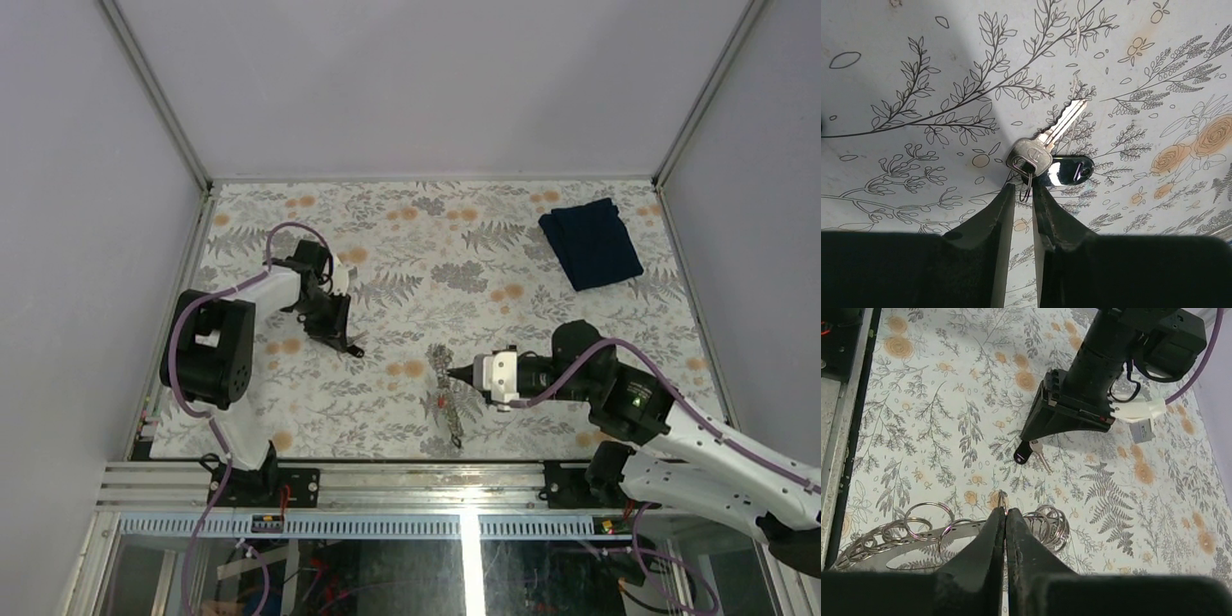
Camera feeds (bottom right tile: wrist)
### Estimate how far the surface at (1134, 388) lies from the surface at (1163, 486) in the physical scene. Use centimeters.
21.2 centimeters

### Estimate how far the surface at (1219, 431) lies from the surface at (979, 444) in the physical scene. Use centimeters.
59.3 centimeters

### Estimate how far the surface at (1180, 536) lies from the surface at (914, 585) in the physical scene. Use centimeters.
63.0 centimeters

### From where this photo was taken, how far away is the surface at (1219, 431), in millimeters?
776 millimeters

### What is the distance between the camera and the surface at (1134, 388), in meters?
0.701 meters

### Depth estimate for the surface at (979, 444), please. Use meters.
0.459 meters

